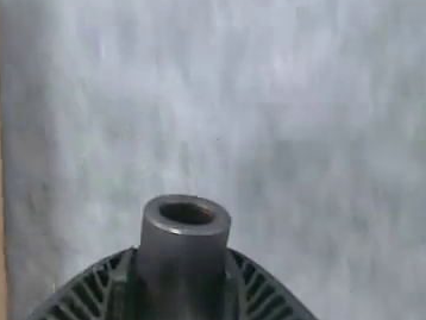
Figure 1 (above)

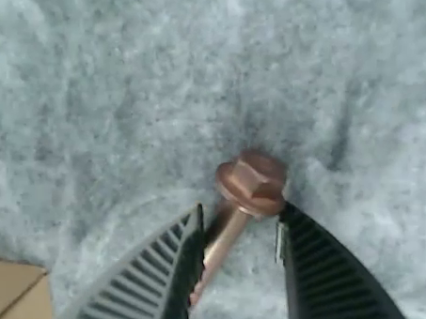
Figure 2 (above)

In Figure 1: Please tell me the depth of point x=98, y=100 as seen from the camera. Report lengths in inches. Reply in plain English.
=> It's 7.7 inches away.
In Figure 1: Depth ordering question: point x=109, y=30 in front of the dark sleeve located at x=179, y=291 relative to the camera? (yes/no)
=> No.
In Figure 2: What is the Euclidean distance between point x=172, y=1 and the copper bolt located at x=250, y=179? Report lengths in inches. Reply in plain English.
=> Looks like 1.8 inches.
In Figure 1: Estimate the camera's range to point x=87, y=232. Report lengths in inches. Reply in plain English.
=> It's about 7.3 inches away.
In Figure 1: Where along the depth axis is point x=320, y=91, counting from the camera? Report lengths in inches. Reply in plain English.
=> Its depth is about 7.5 inches.
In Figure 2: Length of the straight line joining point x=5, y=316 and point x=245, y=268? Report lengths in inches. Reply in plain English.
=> ~2.8 inches
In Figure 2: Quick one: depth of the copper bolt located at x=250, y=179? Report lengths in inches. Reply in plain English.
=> Looks like 4.3 inches.
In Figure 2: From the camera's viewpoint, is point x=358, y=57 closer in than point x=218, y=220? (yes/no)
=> Yes.
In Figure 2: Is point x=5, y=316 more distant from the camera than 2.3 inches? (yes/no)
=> Yes.
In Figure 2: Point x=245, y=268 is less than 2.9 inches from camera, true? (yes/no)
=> No.
